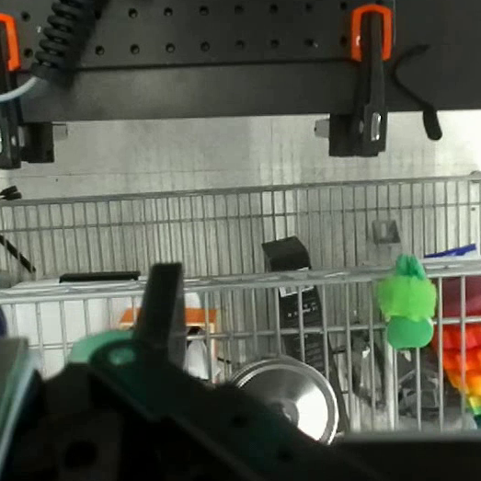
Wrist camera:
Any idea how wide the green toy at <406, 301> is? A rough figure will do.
I'd put it at 5cm.
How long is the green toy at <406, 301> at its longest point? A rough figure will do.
Around 8cm, longest side.
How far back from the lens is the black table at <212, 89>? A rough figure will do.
Depth: 51cm.
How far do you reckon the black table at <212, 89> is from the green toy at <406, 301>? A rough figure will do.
Best guess: 23cm.
